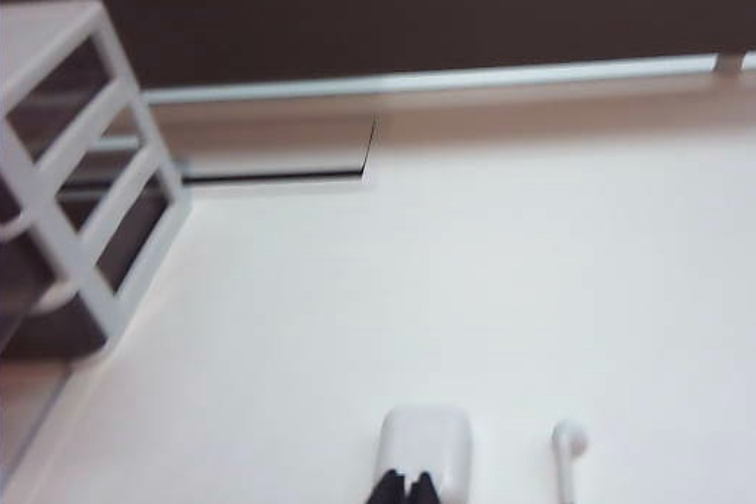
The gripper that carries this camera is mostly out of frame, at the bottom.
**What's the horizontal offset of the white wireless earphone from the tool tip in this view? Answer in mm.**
right by 53

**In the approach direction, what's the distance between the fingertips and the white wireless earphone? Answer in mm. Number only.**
164

